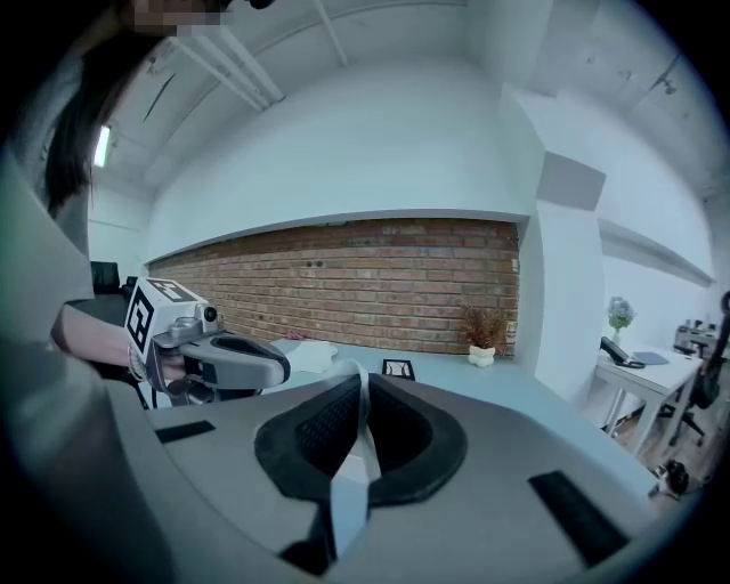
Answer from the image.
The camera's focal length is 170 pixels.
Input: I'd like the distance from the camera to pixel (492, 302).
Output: Depth: 737mm.
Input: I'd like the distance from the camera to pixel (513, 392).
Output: Depth: 399mm.
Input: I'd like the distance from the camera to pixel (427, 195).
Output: Depth: 692mm.
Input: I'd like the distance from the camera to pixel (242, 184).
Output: Depth: 1007mm.
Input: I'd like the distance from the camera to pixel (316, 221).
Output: Depth: 896mm.
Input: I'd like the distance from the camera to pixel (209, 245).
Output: Depth: 1293mm.
